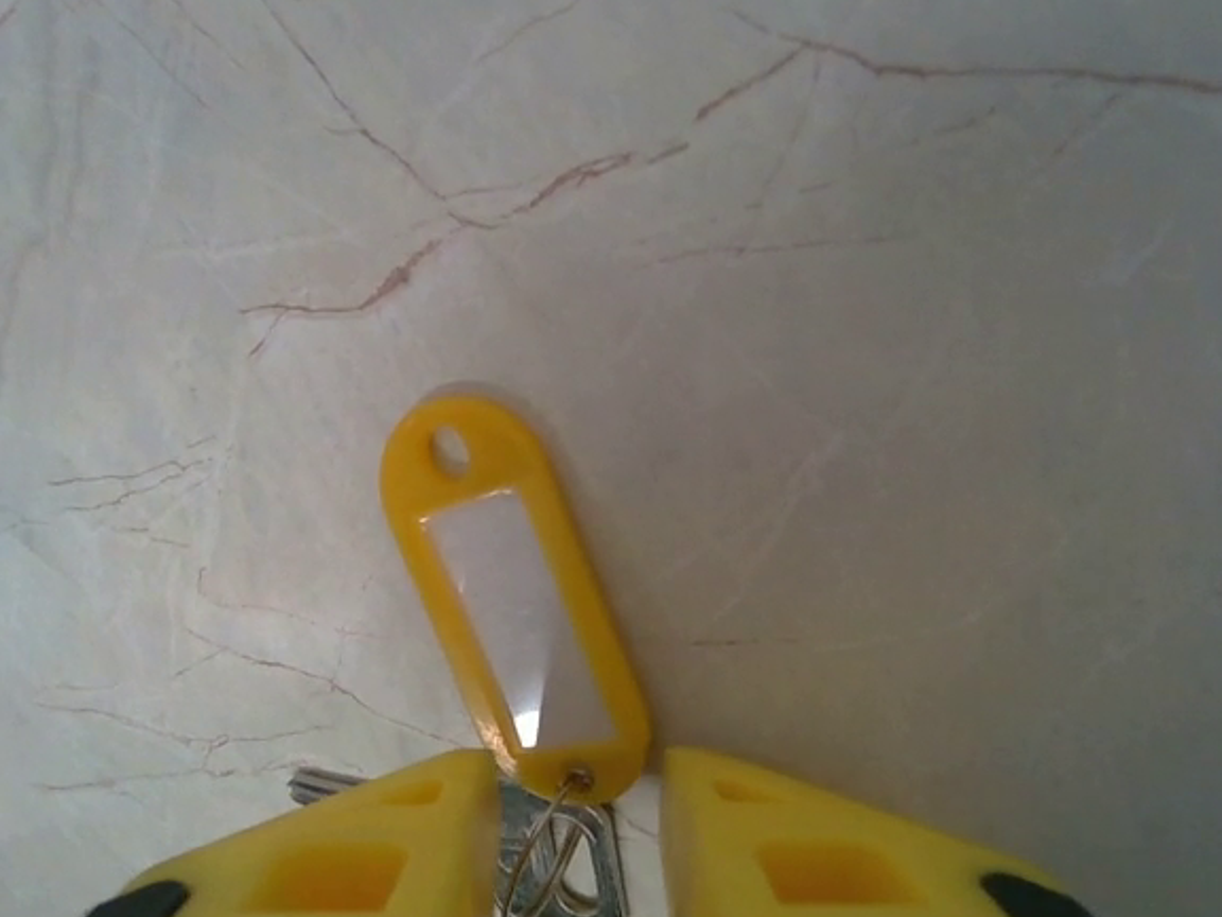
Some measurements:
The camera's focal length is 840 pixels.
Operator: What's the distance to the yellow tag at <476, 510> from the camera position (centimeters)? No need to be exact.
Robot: 9
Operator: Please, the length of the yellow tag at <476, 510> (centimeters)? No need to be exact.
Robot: 5
